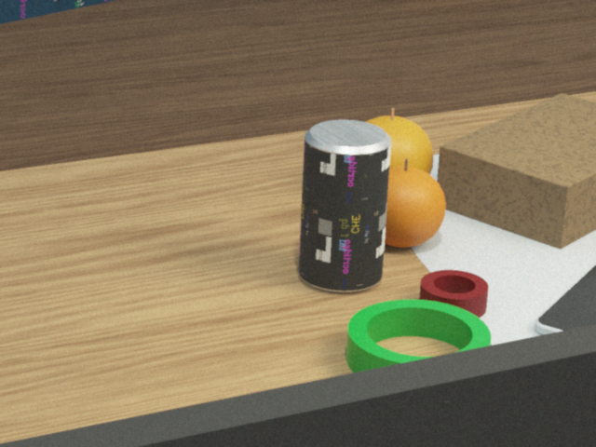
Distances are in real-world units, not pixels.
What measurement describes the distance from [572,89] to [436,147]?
2205 millimetres

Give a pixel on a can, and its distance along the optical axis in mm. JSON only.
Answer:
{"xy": [344, 206], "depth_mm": 1320}

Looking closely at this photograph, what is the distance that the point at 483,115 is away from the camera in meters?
1.735

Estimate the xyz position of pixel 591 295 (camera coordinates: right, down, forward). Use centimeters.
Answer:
(22.6, 5.6, 134.9)

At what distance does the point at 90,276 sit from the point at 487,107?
55.0cm

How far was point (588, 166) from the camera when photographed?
1.466 m

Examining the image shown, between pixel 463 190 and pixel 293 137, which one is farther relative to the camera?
pixel 293 137

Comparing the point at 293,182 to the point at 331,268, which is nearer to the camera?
the point at 331,268

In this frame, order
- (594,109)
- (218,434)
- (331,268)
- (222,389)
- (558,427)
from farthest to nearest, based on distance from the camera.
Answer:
(594,109), (331,268), (222,389), (558,427), (218,434)

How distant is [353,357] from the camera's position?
123.5cm

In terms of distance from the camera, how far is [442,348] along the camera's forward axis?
4.192 feet

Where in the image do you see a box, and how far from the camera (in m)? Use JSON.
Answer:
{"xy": [528, 172], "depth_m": 1.447}

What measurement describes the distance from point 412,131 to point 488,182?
8.0 cm

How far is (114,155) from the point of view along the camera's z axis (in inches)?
131.47

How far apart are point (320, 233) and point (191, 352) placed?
0.487 ft

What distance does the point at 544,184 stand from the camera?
1.436 meters

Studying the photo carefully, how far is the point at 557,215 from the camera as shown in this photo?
4.714ft

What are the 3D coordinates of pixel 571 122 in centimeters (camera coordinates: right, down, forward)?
(24.3, -9.0, 156.1)

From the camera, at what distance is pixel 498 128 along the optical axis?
1541mm
